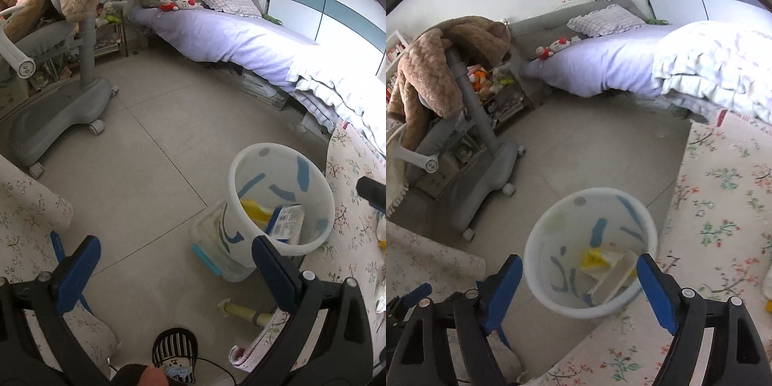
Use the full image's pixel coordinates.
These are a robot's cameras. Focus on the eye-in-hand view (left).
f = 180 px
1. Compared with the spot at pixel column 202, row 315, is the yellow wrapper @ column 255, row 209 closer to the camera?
Yes
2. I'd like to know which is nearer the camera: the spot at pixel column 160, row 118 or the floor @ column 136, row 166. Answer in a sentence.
Comparing how far the spot at pixel column 160, row 118 and the floor @ column 136, row 166 are from the camera, the nearer is the floor @ column 136, row 166.
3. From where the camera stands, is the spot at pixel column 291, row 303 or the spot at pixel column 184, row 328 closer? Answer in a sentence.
Comparing how far the spot at pixel column 291, row 303 and the spot at pixel column 184, row 328 are from the camera, the nearer is the spot at pixel column 291, row 303.
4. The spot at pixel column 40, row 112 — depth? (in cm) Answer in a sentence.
The spot at pixel column 40, row 112 has a depth from the camera of 55.4 cm.
